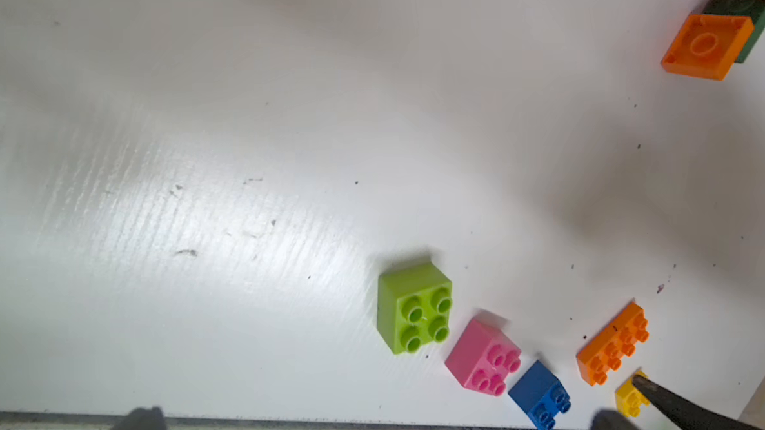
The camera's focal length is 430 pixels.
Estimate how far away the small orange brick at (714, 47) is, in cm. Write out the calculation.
Actual size ≈ 3.4 cm
Edges: (681, 28), (735, 60)
Size in the image = √((735 - 681)² + (60 - 28)²) = 63 px
Depth = focal length × actual size / size in the image = 430 × 3.4 / 63 = 23.2 cm
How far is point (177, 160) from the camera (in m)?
0.15
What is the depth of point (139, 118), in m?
0.14
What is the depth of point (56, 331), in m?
0.15
